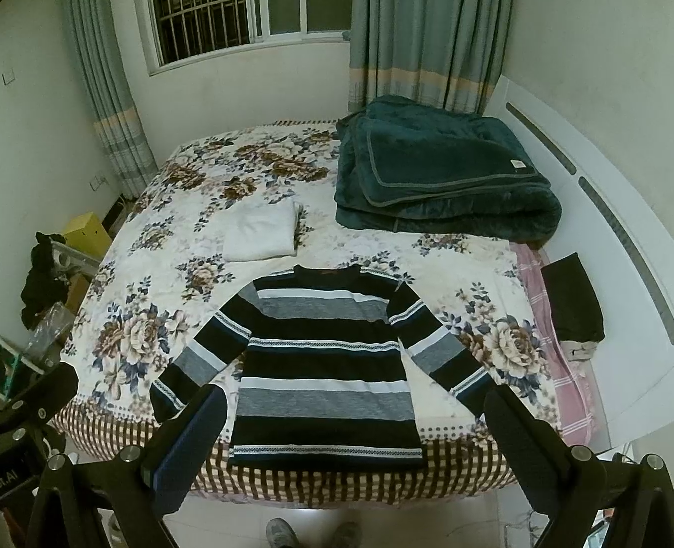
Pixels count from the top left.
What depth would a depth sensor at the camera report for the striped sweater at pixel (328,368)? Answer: 74.9 centimetres
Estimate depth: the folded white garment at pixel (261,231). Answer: 103.3 centimetres
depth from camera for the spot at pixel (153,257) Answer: 104.9 centimetres
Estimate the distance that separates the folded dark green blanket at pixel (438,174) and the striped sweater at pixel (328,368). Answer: 68.5 centimetres
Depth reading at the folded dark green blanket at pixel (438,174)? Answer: 92.1 centimetres
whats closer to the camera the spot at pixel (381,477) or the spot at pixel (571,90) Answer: The spot at pixel (381,477)
